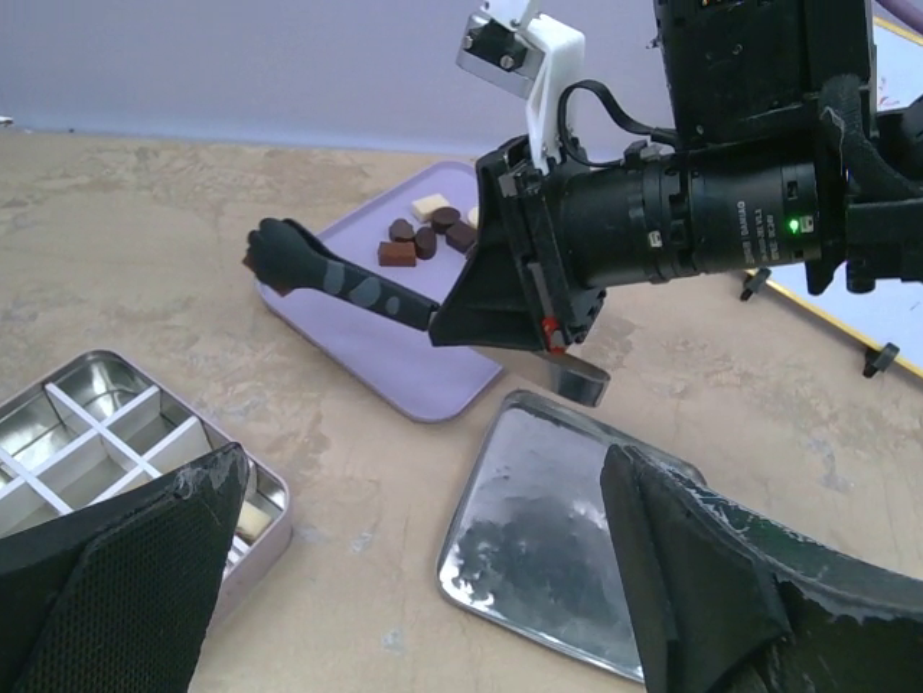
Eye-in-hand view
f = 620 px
Input: If the compartmented silver tin near <94, 432> were pushed a little toward the left edge of the frame, would it get farther from the centre?
Output: yes
Input: If the compartmented silver tin near <94, 432> were pushed to the left in the image, would it end up nearer the photo's centre?
Output: no
